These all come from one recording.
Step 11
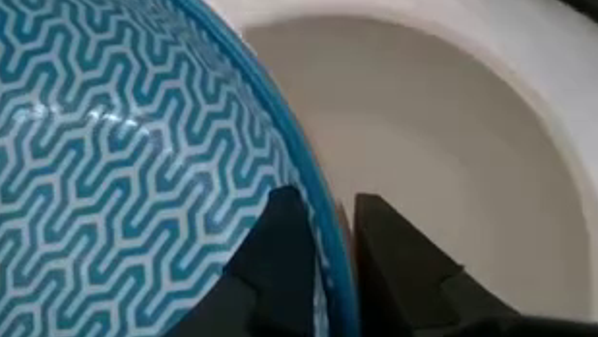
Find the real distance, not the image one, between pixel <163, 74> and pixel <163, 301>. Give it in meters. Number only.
0.05

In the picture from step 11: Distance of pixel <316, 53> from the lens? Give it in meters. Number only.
0.26

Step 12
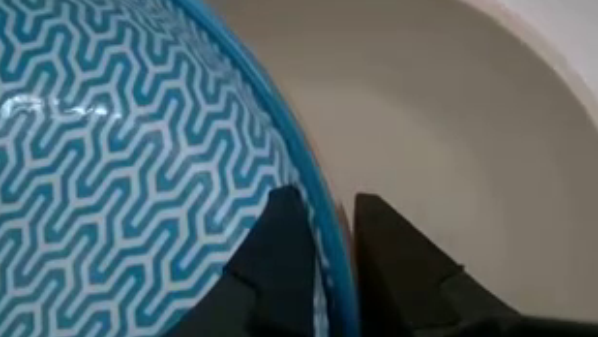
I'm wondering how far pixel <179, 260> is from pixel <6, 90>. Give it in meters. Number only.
0.06

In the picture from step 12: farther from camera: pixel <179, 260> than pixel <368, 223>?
yes

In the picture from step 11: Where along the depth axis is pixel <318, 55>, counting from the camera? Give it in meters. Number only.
0.26

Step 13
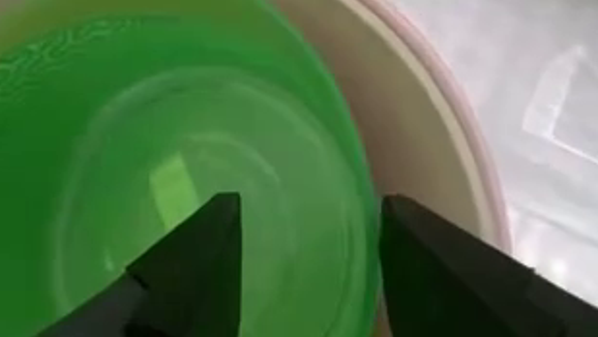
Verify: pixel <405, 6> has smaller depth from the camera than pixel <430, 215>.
no

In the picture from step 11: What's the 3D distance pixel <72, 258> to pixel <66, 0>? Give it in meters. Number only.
0.06

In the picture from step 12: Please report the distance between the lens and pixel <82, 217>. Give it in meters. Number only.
0.14

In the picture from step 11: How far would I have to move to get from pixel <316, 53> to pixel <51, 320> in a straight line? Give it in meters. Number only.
0.16

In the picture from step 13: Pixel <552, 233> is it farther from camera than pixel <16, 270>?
yes

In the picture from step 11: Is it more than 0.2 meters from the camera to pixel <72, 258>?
no

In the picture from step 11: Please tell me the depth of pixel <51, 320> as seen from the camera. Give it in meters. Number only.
0.14

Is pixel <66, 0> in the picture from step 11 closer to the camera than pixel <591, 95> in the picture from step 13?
yes

